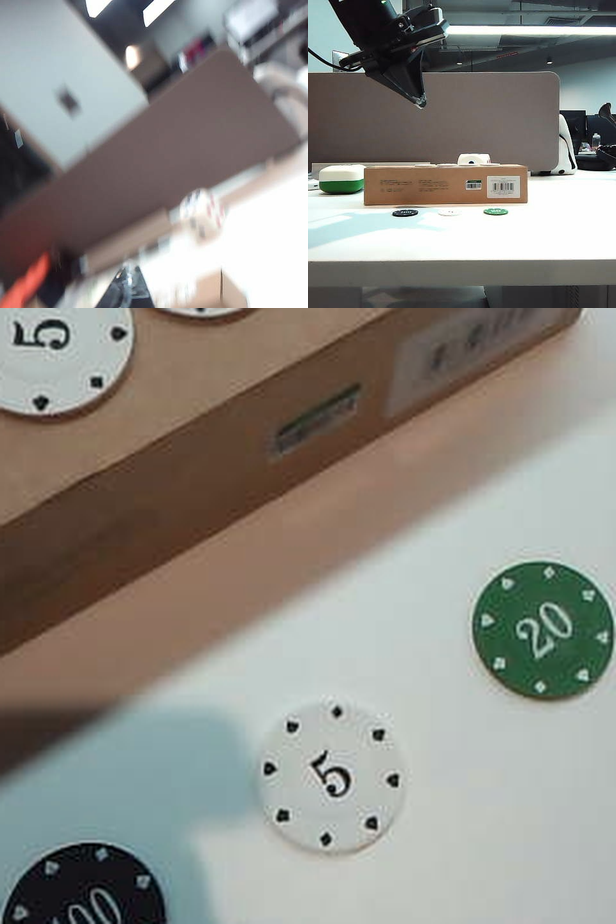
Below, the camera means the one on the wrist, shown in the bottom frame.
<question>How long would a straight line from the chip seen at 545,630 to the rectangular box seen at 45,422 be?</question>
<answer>14.3 cm</answer>
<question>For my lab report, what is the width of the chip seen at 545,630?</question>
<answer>4.0 cm</answer>
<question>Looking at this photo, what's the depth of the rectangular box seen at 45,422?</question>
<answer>22.3 cm</answer>
